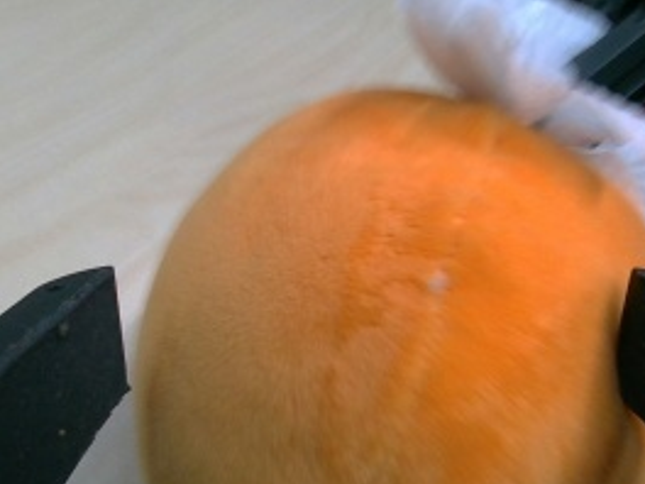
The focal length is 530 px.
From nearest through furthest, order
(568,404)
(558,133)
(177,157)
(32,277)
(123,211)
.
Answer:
(568,404), (558,133), (32,277), (123,211), (177,157)

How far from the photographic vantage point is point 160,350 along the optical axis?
9.3cm

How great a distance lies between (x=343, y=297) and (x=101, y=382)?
0.043 metres

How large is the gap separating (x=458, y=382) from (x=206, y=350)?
4.6 centimetres

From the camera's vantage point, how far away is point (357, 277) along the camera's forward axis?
0.313 ft

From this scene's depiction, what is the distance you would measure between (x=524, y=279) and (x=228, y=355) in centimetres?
5.5

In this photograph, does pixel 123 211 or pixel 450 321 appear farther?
pixel 123 211

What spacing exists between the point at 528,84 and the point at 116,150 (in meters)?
0.180

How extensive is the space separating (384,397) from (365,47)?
0.303 meters

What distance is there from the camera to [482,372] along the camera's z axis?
3.46 inches

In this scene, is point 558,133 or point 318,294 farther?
point 558,133

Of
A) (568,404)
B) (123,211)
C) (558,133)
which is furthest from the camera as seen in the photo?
(123,211)

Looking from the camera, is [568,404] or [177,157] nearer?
[568,404]

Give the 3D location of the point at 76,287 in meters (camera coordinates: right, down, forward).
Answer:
(-0.038, 0.007, 0.082)

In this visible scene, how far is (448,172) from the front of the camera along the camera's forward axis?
0.103 meters

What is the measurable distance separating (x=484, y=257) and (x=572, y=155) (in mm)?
44

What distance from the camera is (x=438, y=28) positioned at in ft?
0.403

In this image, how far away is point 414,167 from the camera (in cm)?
10.4

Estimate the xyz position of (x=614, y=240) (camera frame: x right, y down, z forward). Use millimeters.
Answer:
(54, 0, 99)

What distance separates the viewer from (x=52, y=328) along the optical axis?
0.231 feet

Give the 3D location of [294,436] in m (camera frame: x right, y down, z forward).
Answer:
(-0.005, 0.034, 0.091)

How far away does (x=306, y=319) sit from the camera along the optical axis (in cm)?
9.5

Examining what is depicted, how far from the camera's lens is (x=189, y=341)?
10.2cm
